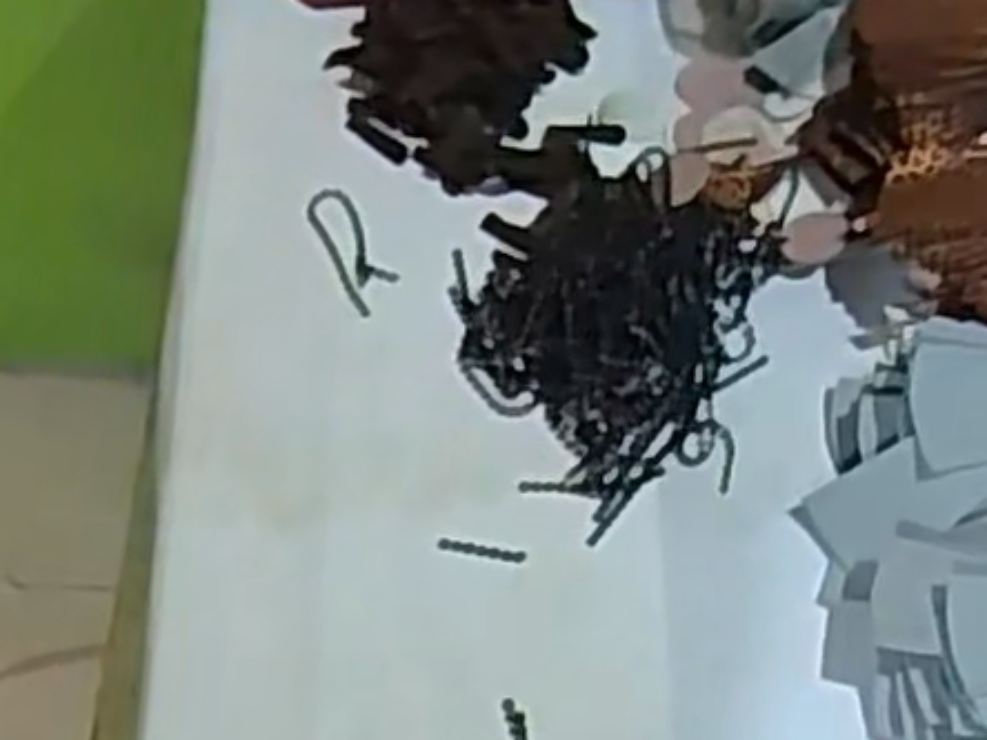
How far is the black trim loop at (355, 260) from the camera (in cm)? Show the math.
Endpoints: (307, 201), (370, 309)
True size ≈ 6.1 cm
Apparent size = √((370 − 307)² + (309 − 201)²) = 125 px
Focal length ≈ 1510 px
Depth = focal length × true size ÷ apparent size = 1510 × 6.1 ÷ 125 = 73.7 cm
